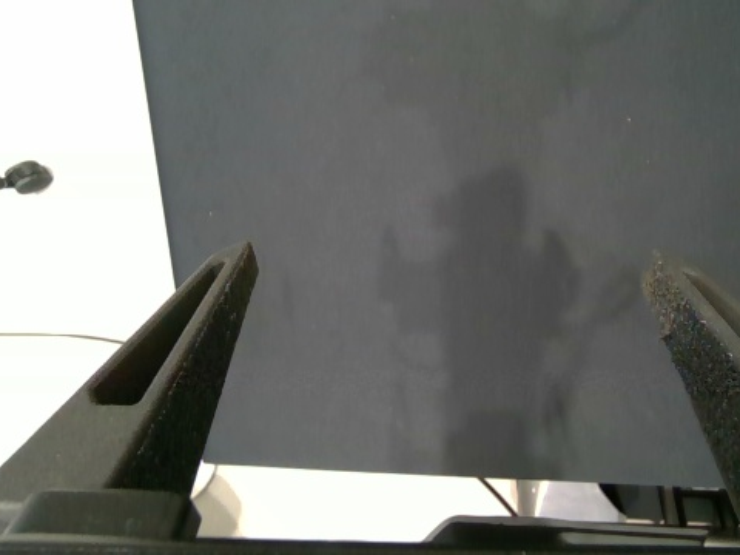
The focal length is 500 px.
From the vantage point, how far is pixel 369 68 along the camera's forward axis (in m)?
0.33

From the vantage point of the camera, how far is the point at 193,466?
0.299 ft

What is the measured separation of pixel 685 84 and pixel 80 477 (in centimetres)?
34.7

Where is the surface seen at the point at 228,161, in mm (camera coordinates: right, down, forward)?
(-98, -82, 360)

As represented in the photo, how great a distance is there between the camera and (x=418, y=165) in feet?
1.09

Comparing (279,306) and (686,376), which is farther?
(279,306)

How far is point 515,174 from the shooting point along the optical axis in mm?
319

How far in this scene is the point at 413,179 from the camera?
33.4 cm

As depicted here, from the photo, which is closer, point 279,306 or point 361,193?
point 361,193

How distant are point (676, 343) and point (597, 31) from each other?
0.26 m

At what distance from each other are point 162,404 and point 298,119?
0.29 metres

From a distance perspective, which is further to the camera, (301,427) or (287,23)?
(301,427)

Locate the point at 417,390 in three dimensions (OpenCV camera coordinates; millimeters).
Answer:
(35, 83, 365)

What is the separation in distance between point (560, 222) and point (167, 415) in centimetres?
29.1

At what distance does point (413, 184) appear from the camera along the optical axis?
1.099 feet

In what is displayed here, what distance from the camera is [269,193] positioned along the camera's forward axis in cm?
35.8

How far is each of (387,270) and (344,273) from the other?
31 mm

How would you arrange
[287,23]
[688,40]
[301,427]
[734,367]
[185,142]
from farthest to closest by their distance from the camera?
[301,427]
[185,142]
[287,23]
[688,40]
[734,367]

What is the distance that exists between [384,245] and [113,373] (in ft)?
0.89

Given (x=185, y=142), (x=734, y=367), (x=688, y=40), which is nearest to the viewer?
(x=734, y=367)

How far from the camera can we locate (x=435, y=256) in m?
0.34

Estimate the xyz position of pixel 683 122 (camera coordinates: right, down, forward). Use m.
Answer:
(0.192, -0.095, 0.291)

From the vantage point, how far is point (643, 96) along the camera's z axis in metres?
0.29
